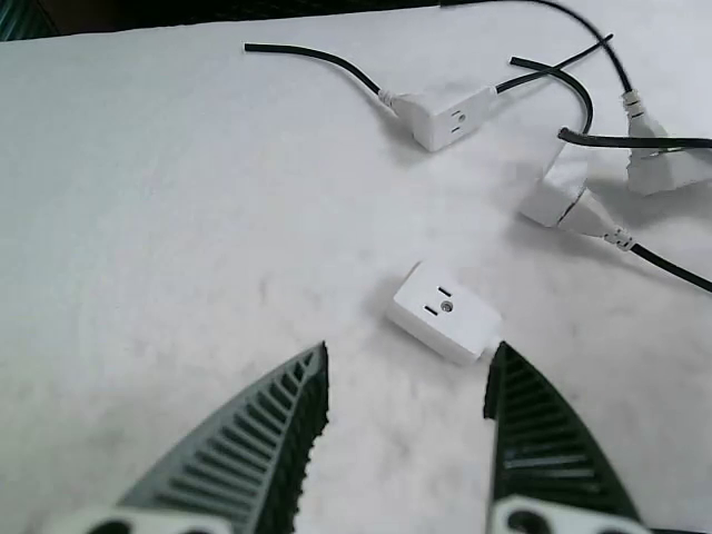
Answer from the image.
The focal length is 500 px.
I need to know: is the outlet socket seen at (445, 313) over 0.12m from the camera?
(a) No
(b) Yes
b
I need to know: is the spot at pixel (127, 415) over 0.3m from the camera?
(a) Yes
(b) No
b
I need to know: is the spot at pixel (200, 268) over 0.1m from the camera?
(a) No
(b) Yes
b
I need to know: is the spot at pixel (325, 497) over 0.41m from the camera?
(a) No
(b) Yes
a
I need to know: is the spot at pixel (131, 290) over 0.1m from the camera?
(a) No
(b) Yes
b
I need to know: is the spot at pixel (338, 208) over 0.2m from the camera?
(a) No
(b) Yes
b
